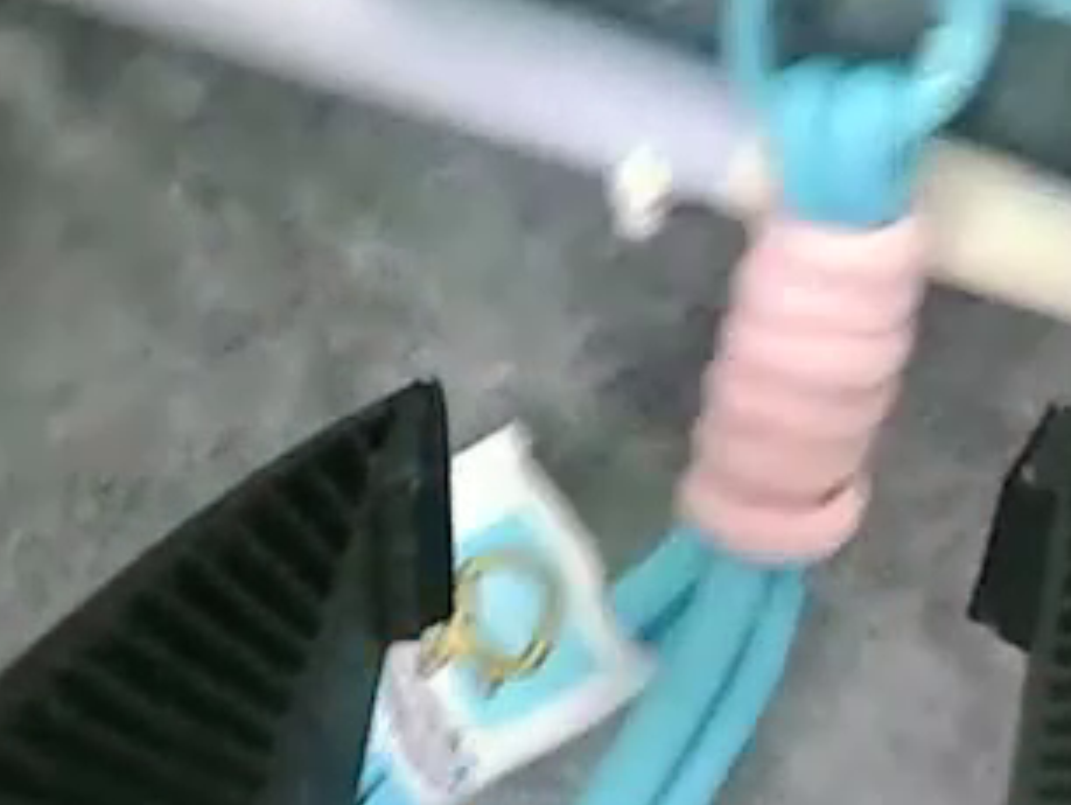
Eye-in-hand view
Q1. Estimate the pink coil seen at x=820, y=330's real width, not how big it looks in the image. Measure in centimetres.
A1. Roughly 1.5 cm

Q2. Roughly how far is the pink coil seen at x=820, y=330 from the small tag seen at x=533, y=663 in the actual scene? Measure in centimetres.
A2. Roughly 5.0 cm

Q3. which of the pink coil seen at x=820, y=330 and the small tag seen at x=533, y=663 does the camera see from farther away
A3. The small tag

